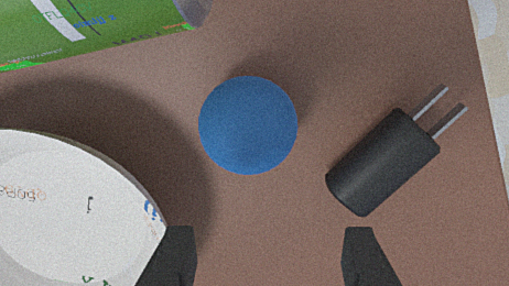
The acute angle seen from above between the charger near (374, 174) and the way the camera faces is 36 degrees.
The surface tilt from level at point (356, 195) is 2 degrees.
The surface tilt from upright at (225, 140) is 67 degrees.
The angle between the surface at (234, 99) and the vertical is 39 degrees.
